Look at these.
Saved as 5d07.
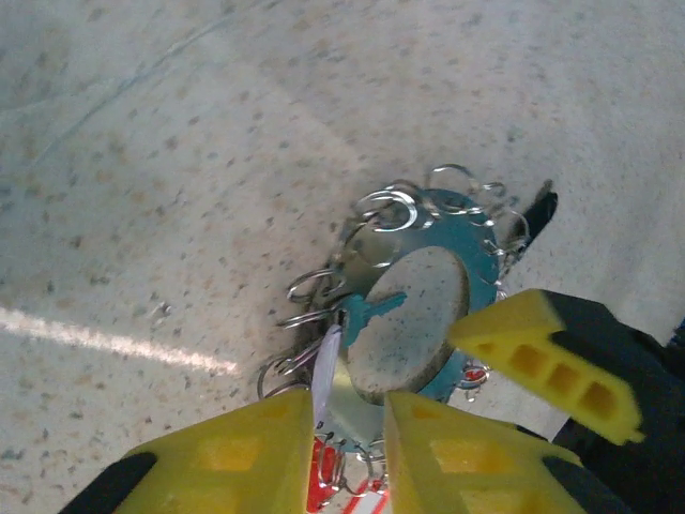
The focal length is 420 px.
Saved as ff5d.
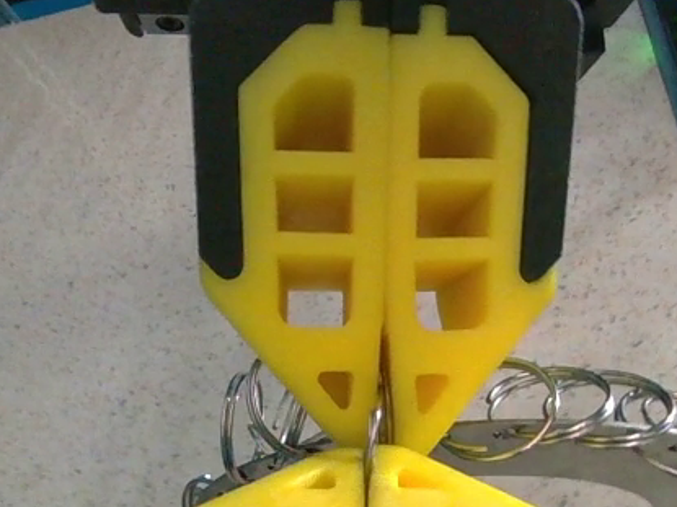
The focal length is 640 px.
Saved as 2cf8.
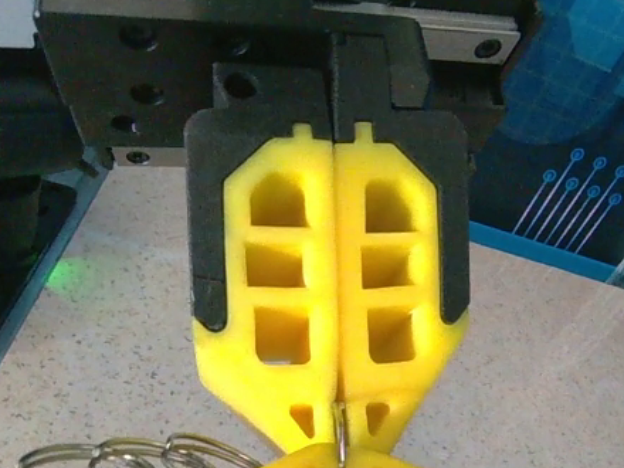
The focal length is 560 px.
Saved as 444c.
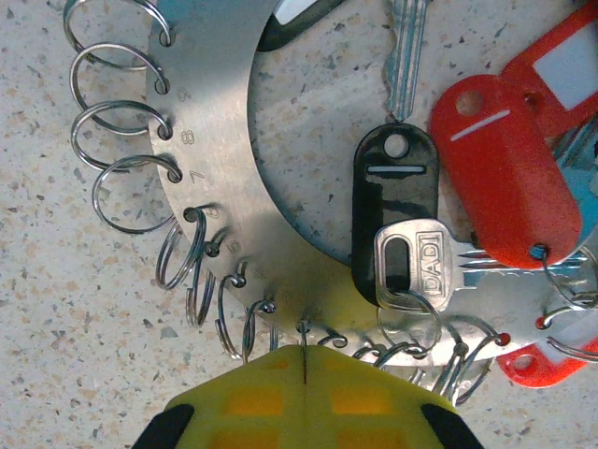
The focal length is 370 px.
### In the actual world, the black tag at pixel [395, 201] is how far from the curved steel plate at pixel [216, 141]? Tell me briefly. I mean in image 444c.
Somewhere around 2.0 inches.

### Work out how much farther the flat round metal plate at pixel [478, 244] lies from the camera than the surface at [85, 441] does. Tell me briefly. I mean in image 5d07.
By about 3.7 inches.

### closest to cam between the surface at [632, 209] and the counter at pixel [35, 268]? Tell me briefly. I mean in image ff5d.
The surface at [632, 209] sits closer.

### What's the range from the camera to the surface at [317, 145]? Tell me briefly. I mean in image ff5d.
Roughly 3.9 inches from the viewpoint.

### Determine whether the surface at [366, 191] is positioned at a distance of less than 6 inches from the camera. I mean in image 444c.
Yes

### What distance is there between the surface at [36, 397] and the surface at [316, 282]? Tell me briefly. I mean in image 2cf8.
Straight line: 11.4 inches.

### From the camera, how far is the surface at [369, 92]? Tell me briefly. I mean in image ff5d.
I'd say 3.3 inches.

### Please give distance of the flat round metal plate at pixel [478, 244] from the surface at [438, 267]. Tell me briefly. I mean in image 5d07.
It's about 1.2 inches.

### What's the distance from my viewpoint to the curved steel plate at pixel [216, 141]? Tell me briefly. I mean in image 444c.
Estimated at 3.9 inches.

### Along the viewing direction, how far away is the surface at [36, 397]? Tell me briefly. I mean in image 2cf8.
That's 12.6 inches.

